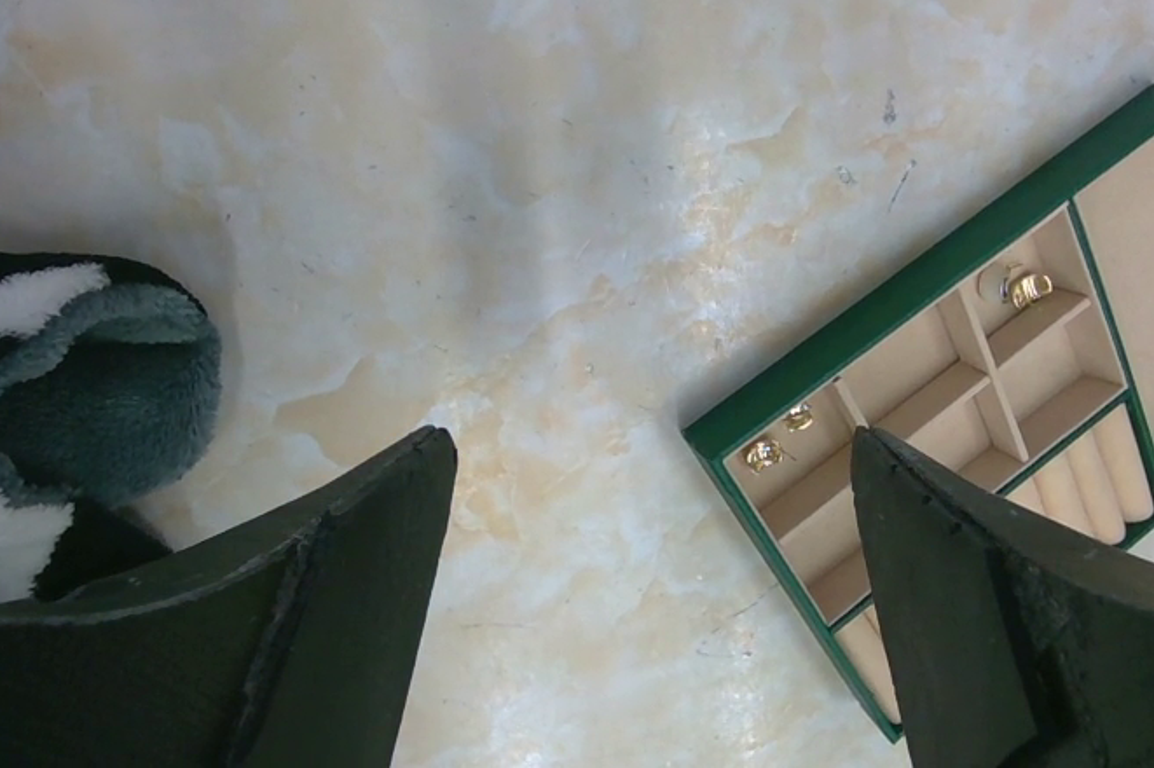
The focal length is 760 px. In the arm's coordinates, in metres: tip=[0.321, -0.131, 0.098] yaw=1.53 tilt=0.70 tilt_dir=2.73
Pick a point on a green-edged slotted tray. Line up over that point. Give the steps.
Green-edged slotted tray: at (929, 288)
Spot straight below the gripper: (568, 351)
Offset right in the picture ~ 0.115 m
Offset up in the picture ~ 0.018 m
Picture right, in the arm's axes = (cos(yaw), sin(yaw)) = (cos(1.53), sin(1.53)) = (0.041, 0.999)
Picture up, in the arm's axes = (-sin(yaw), cos(yaw)) = (-0.999, 0.041)
Move = offset right * picture right + offset up * picture up = 0.115 * (0.041, 0.999) + 0.018 * (-0.999, 0.041) = (-0.013, 0.116) m
Target = tip + move = (0.321, -0.131) + (-0.013, 0.116) = (0.308, -0.015) m
Length of the move = sqrt((-0.013)**2 + 0.116**2) = 0.117 m
Lined up before moving (within 0.02 m)? 0.117 >= 0.02, so no
